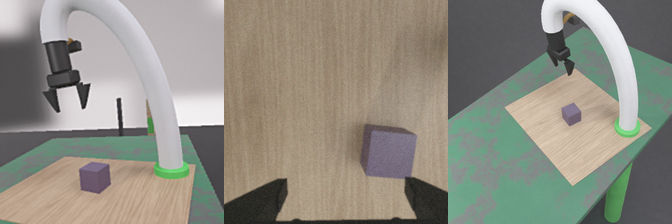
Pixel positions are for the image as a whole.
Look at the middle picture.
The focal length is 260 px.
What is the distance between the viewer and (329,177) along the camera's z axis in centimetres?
34.4

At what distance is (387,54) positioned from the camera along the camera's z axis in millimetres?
331

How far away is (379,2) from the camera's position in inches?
12.78

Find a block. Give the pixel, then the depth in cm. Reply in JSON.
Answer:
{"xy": [387, 151], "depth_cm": 29.0}

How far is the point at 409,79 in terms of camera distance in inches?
13.22

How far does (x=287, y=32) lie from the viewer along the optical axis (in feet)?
1.06

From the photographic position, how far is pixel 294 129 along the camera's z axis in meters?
0.34

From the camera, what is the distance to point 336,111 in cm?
33.6

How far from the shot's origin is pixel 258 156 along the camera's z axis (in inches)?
13.26
